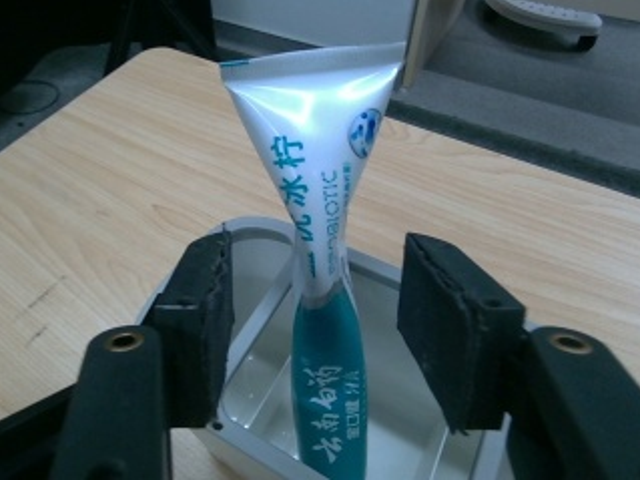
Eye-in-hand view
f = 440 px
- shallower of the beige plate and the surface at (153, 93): Beige plate not visible.
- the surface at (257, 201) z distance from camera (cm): 32.6
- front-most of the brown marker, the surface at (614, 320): Brown marker not visible.
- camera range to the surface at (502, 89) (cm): 143.0
